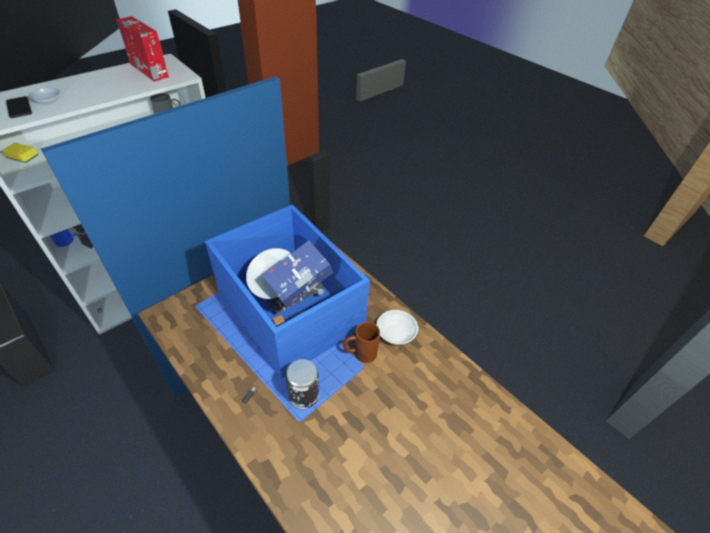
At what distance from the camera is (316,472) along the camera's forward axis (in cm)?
107.5

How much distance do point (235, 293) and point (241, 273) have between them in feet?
0.681

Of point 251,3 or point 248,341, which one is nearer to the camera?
point 248,341

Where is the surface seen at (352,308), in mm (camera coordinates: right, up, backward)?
(-6, -120, -1253)

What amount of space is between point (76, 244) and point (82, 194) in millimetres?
986

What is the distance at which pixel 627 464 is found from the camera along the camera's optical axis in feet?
6.186

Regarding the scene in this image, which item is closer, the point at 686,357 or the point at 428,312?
the point at 686,357

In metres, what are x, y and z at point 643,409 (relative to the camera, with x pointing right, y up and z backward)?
(1.194, -0.592, -1.824)

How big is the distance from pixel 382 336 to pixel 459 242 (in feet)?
5.298

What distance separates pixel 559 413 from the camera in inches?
79.97

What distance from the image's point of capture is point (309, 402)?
115.9cm

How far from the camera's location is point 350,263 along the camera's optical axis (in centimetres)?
125.6

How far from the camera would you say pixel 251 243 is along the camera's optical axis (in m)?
1.401

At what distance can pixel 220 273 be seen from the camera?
1307mm

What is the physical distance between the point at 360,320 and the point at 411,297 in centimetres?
118.2

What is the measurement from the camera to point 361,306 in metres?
1.279

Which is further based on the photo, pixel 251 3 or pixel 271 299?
pixel 251 3
